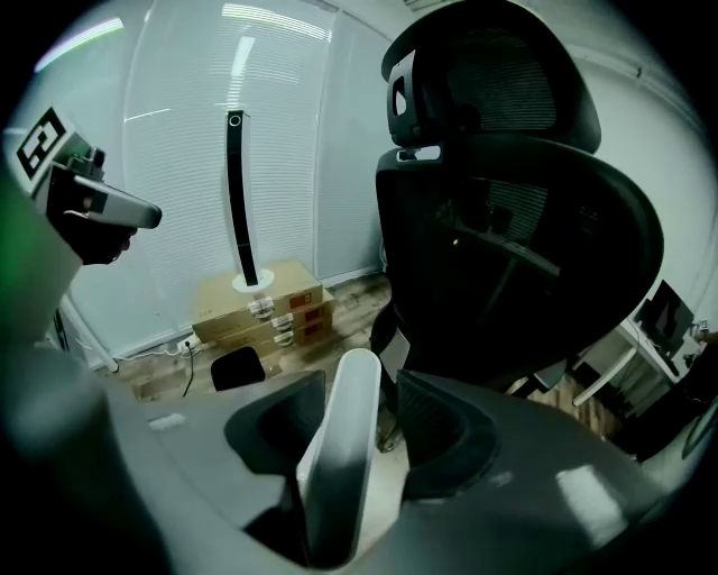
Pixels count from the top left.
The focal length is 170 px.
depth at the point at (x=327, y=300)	103.5 centimetres.
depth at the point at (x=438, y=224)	22.3 centimetres.
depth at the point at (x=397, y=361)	42.2 centimetres.
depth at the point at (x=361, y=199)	139.0 centimetres.
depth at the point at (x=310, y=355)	98.7 centimetres.
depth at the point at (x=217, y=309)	68.9 centimetres.
